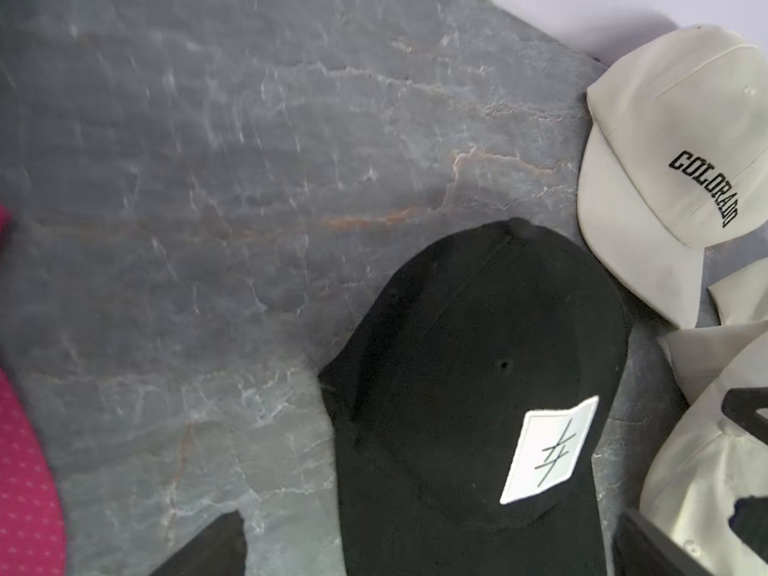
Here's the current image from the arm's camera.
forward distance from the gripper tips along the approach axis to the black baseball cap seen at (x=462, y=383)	3 in.
